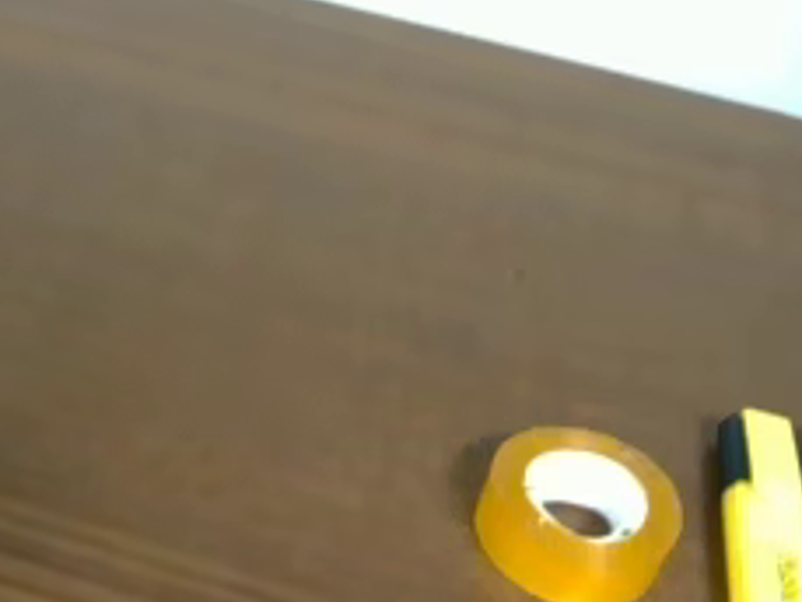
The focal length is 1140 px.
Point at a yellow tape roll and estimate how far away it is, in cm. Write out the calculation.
Location: (565, 470)
Edges: (490, 474), (662, 560)
Size in the image = √((662 − 490)² + (560 − 474)²) = 192 px
True size ≈ 5.2 cm
Depth = focal length × true size ÷ size in the image = 1140 × 5.2 ÷ 192 = 30.9 cm
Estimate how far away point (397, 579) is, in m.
0.309
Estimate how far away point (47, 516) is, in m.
0.306
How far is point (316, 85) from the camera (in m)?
0.525
